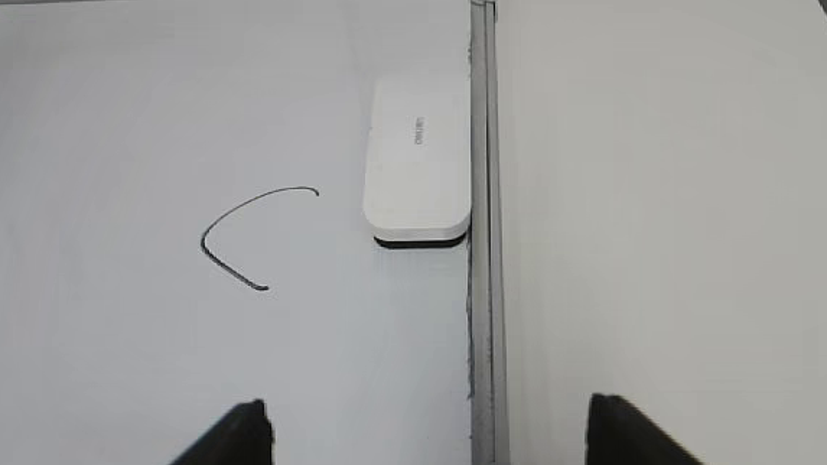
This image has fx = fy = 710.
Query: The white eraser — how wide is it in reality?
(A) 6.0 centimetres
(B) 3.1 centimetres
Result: A
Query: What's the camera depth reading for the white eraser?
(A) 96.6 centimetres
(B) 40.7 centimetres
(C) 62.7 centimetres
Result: B
